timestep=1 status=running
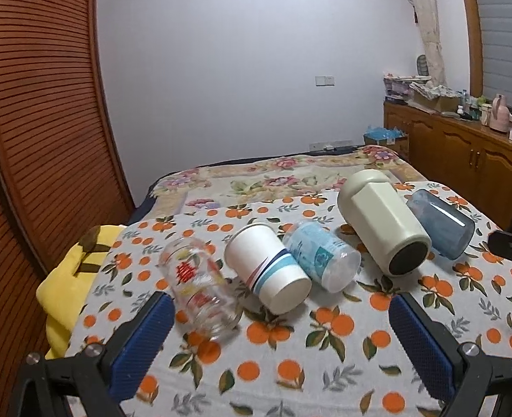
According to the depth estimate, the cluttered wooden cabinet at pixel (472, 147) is 110 cm from the camera.
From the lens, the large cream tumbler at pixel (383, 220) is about 26 cm away.
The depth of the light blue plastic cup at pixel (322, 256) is 25 cm.
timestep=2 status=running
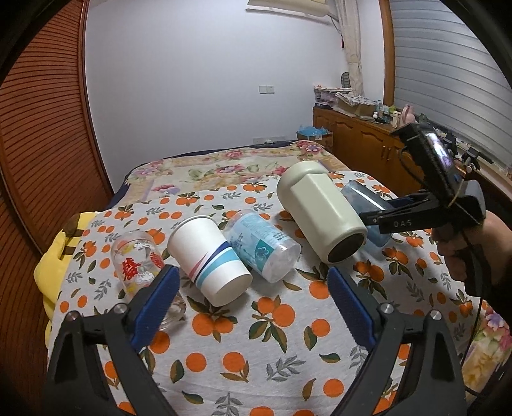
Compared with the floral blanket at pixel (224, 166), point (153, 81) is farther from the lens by 29 cm.
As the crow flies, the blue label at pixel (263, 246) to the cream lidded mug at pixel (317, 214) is 8 cm.
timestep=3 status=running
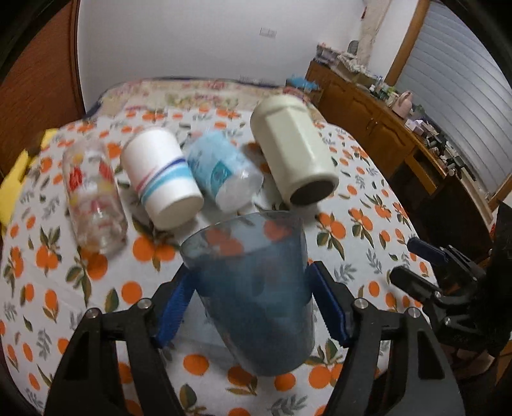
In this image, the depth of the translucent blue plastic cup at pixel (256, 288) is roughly 8 cm.
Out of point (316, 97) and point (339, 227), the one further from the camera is point (316, 97).
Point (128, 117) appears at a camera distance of 27 cm.
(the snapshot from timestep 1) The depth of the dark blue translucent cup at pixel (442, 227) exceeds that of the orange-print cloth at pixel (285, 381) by 8 cm.
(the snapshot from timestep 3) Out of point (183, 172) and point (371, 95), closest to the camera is point (183, 172).
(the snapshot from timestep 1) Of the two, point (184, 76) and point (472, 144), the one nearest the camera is point (472, 144).
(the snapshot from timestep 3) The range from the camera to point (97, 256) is 14 cm.
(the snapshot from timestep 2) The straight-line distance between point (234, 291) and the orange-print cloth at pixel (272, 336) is 6 cm.
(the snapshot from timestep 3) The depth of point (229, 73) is 168 cm.
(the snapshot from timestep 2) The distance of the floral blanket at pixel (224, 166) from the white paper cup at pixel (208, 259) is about 102 cm.
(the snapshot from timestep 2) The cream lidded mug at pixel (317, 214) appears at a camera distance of 23 cm.
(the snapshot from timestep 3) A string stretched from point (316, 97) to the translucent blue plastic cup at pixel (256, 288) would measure 204 cm.
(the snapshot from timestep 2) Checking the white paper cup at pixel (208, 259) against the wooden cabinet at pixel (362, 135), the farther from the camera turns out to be the wooden cabinet.
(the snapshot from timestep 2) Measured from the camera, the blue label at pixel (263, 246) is 20 cm away.
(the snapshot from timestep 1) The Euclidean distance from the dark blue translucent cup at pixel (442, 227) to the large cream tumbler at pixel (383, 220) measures 10 cm.
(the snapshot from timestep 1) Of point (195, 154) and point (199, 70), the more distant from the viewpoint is point (195, 154).
